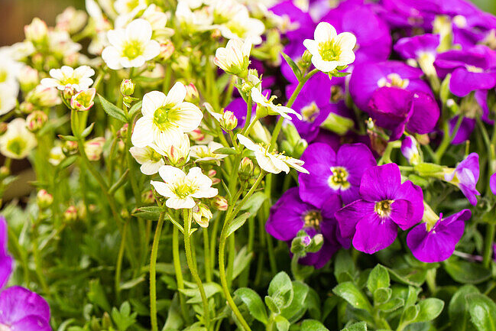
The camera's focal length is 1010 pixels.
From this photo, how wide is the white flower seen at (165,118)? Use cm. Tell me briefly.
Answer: Approximately 1.9 centimetres.
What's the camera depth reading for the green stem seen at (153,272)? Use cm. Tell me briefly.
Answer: Somewhere near 29.2 centimetres.
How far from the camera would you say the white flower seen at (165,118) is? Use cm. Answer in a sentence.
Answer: The depth is 28.2 centimetres.
